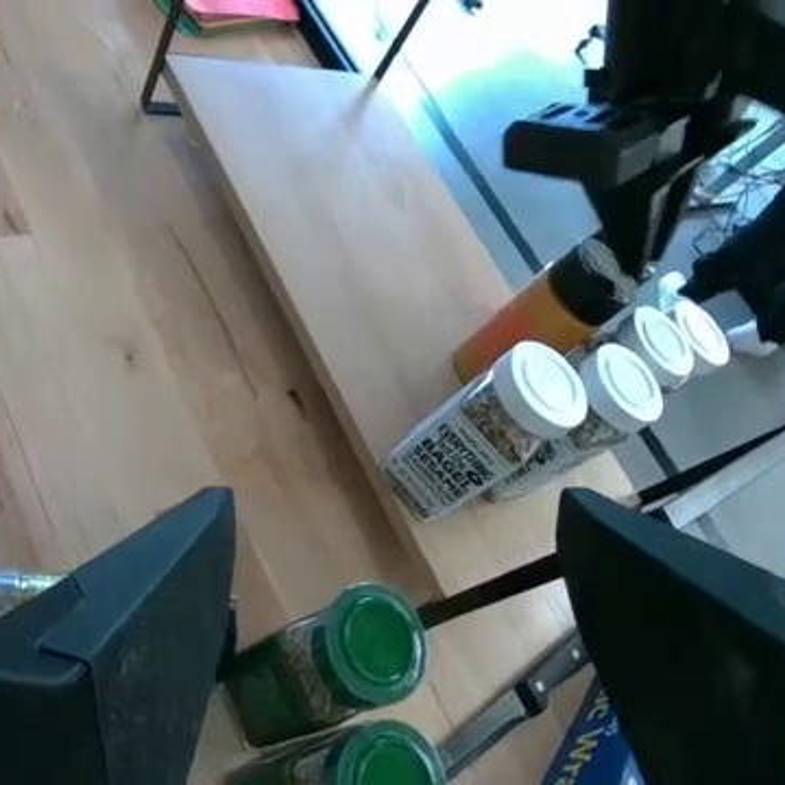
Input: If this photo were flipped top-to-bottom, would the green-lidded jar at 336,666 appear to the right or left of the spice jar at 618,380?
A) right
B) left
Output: B
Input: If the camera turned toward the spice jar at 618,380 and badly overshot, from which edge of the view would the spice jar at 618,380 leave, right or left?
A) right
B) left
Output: B
